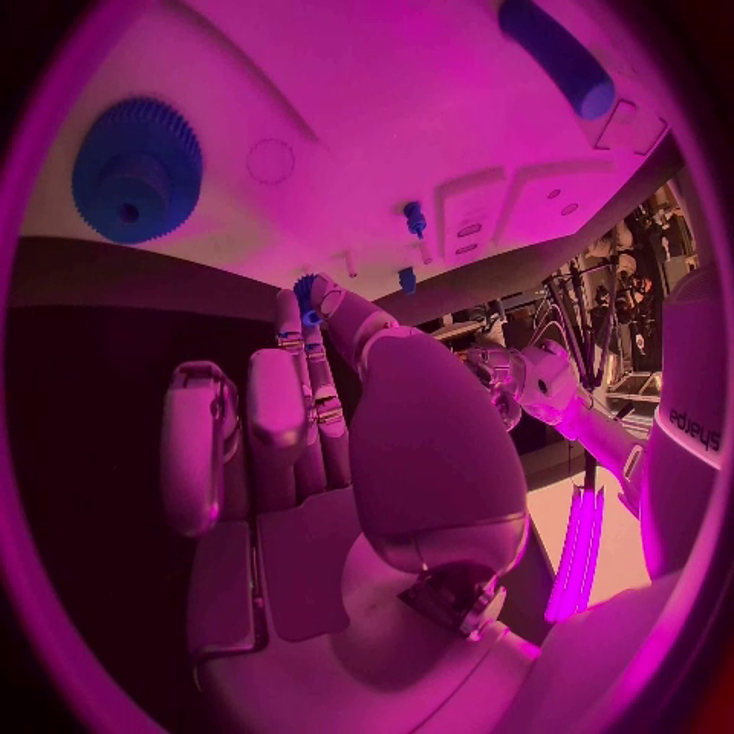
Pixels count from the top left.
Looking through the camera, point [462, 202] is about 12.2 cm away.
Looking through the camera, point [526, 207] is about 12.9 cm away.
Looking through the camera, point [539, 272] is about 35.5 cm away.
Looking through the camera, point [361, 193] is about 11.2 cm away.
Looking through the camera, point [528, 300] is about 103.1 cm away.
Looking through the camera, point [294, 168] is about 8.3 cm away.
